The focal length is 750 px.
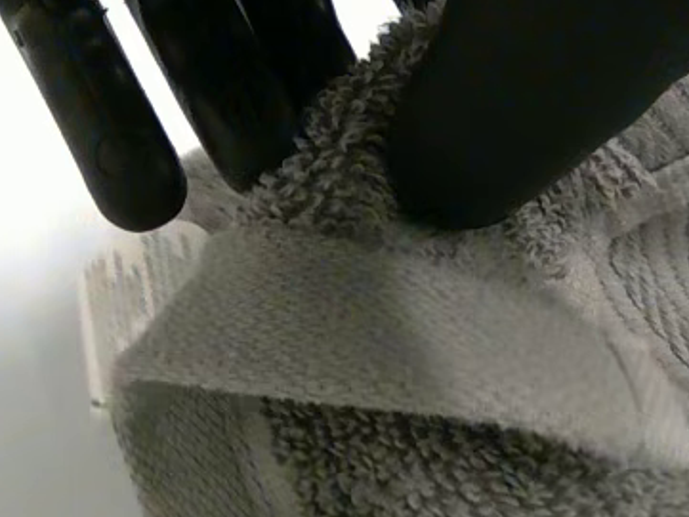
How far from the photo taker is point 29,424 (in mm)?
220

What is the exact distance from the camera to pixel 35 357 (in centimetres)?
23.6

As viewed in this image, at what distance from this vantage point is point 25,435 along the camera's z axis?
21.8cm

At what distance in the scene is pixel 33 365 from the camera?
234mm

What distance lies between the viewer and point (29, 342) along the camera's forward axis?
0.789 feet

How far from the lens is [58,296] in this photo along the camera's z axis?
0.254 m
